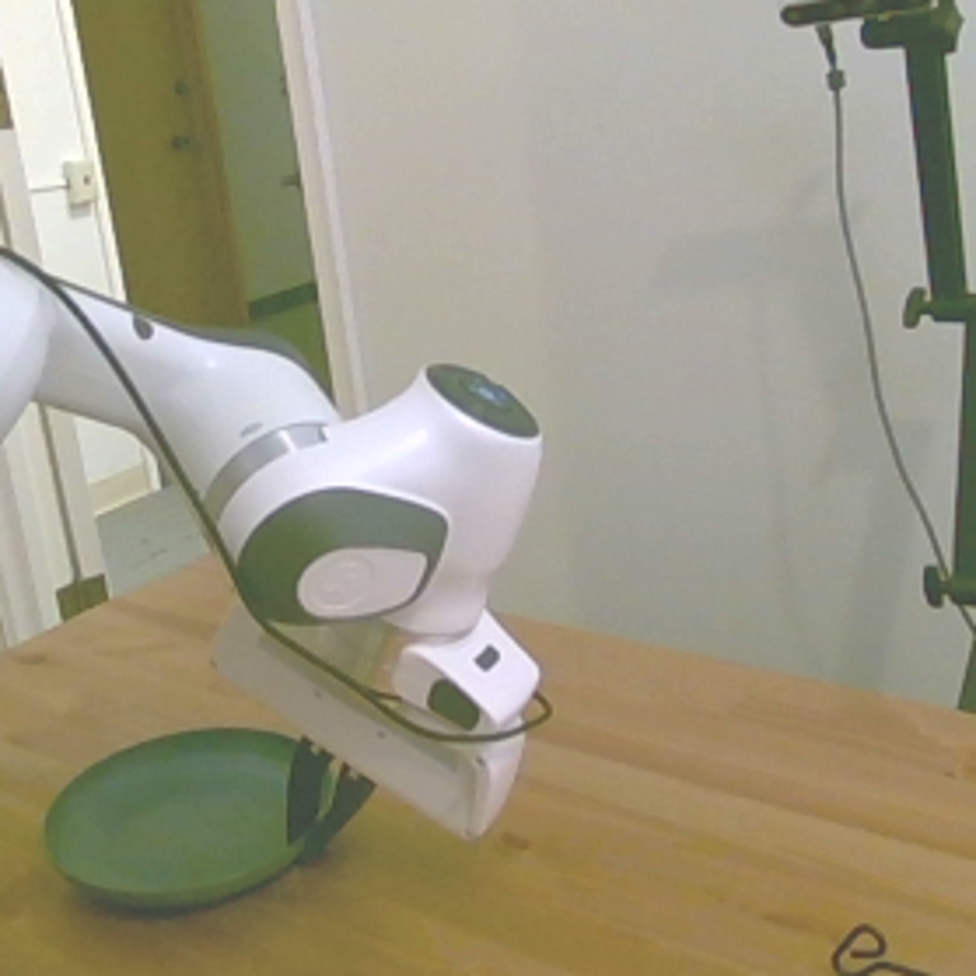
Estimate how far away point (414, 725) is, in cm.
78.7
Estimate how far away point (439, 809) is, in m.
0.792
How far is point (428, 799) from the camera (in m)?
0.794
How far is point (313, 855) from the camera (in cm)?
85.9
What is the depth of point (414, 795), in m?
0.798
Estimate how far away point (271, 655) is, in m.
0.820
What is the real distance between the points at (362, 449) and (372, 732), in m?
0.208
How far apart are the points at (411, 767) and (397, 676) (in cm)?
7.4
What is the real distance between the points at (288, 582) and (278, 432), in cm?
7.7
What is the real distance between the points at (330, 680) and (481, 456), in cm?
19.6
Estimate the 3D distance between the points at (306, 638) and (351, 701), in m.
0.045
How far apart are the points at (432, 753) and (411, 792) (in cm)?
3.1
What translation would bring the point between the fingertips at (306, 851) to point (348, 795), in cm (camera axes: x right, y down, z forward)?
2.9, -4.8, -4.5
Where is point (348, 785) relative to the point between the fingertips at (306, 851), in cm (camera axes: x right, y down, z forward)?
2.9, -5.5, -4.7
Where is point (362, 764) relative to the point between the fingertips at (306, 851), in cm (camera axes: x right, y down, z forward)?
3.8, -7.3, -6.6
